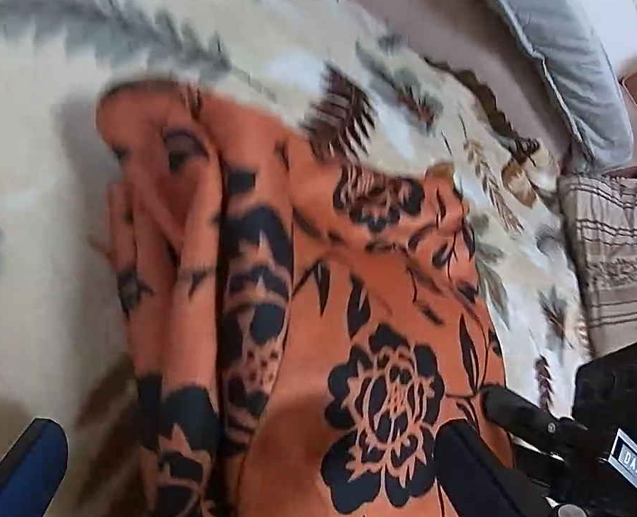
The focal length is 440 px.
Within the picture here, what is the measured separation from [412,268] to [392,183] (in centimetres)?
5.0

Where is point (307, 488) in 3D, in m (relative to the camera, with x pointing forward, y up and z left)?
(0.101, -0.058, 0.001)

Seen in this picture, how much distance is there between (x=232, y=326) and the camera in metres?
0.107

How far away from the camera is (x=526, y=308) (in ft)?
1.602

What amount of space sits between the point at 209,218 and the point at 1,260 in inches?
2.78

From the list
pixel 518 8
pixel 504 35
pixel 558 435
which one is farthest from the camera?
pixel 504 35

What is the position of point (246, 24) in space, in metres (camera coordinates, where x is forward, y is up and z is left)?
(0.283, 0.171, 0.046)

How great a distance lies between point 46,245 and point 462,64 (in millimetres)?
628

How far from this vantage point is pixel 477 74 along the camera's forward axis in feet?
1.973

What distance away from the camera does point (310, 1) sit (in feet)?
1.283

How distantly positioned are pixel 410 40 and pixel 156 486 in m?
0.608

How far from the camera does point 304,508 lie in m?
0.097

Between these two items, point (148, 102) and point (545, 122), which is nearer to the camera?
point (148, 102)

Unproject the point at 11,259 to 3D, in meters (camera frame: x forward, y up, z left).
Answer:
(0.115, 0.002, 0.097)

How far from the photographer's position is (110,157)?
0.159 meters

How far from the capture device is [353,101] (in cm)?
34.6

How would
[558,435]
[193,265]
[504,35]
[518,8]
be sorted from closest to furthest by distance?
[193,265] → [558,435] → [518,8] → [504,35]

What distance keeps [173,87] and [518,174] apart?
0.674 metres

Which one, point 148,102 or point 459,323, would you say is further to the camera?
point 459,323

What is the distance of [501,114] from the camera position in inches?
25.00

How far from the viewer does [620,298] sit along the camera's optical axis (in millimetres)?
715

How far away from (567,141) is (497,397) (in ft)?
2.617
